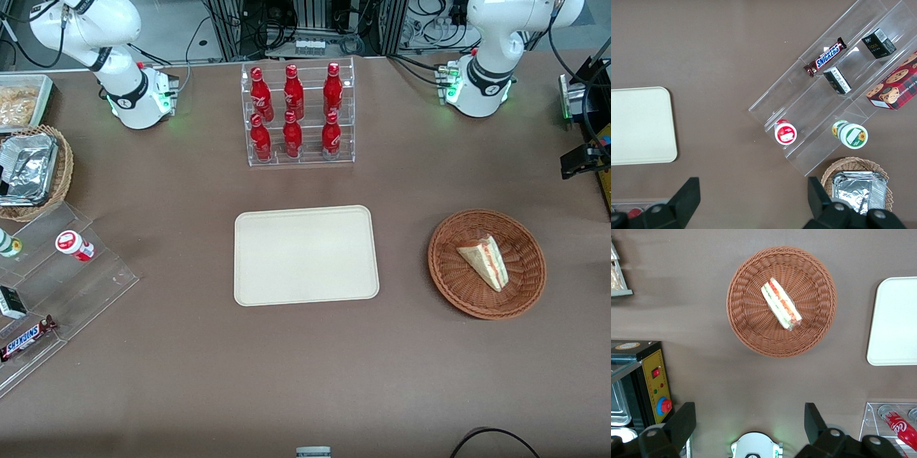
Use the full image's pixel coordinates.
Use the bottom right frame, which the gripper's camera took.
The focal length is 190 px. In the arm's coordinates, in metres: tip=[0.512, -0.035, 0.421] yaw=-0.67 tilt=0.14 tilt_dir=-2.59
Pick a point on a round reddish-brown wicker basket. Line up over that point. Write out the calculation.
Round reddish-brown wicker basket: pixel (749, 331)
Going straight down, the gripper lands at: (766, 323)
Error right in the picture ≈ -0.051 m
Error up in the picture ≈ -0.025 m
Picture right, in the arm's axes = (cos(yaw), sin(yaw)) = (cos(-0.67), sin(-0.67)) = (0.784, -0.621)
Picture up, in the arm's axes = (-sin(yaw), cos(yaw)) = (0.621, 0.784)
Move = error right * picture right + error up * picture up = -0.051 * (0.784, -0.621) + (-0.025) * (0.621, 0.784) = (-0.056, 0.012) m
Goal = tip + move = (0.512, -0.035) + (-0.056, 0.012) = (0.456, -0.023) m
Length of the move = sqrt((-0.056)^2 + 0.012^2) = 0.057 m
Lined up before moving (within 0.02 m)? 0.057 >= 0.02, so no
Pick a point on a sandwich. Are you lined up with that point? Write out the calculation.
Sandwich: pixel (781, 303)
Going straight down, the gripper lands at: (766, 323)
Error right in the picture ≈ 0.040 m
Error up in the picture ≈ 0.062 m
Picture right, in the arm's axes = (cos(yaw), sin(yaw)) = (cos(-0.67), sin(-0.67)) = (0.784, -0.621)
Picture up, in the arm's axes = (-sin(yaw), cos(yaw)) = (0.621, 0.784)
Move = error right * picture right + error up * picture up = 0.040 * (0.784, -0.621) + 0.062 * (0.621, 0.784) = (0.070, 0.024) m
Goal = tip + move = (0.512, -0.035) + (0.070, 0.024) = (0.582, -0.011) m
Length of the move = sqrt(0.070^2 + 0.024^2) = 0.074 m
Lined up (within 0.02 m)? 0.074 >= 0.02, so no
